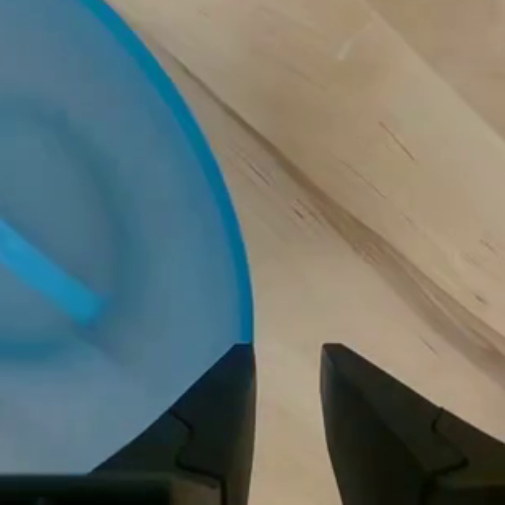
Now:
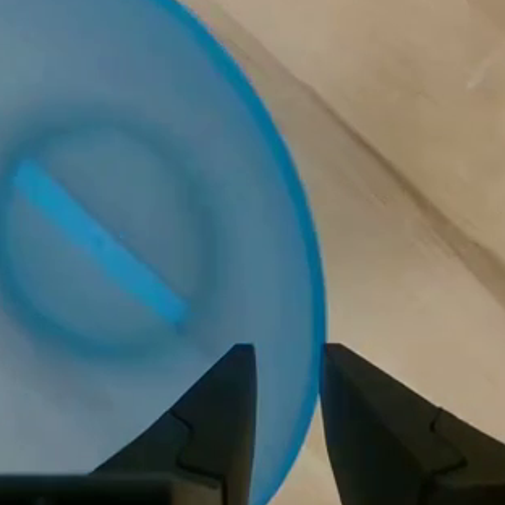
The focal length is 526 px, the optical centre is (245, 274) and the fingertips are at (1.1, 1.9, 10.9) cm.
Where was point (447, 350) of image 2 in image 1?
[337, 327]
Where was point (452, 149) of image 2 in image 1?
[327, 125]
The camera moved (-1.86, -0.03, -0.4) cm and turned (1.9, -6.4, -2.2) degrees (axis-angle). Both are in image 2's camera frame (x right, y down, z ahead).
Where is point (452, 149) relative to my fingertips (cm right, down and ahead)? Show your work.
Match in image 1: (327, 125)
Lens distortion: small
Corrected for the turn = (327, 125) rotated by (-1.9, 6.4, 2.2) degrees = (393, 145)
Disparity in x = 393 - 452 = -59 px
Pixels from centre = 393 - 245 = 148 px
Depth = (focal length * move right - pixels from centre * move ahead) / disparity = (526 * (-1.86) - 148 * (-0.4)) / (-59) = (-978.36 - (-59.2)) / (-59) = -919.16 / (-59) = 15.6 cm
Right of the camera = (x - centre x) * depth / focal length = (452 - 245) * 15.6 / 526 = 6.1 cm
Down from the camera = (y - centre y) * depth / focal length = (149 - 274) * 15.6 / 526 = -3.7 cm
From the fingertips = (right, down, depth) - fingertips = (6.1, -3.7, 15.6) - (1.1, 1.9, 10.9) = (5.0, -5.6, 4.7) cm
Is that point where the fingertips would close? no
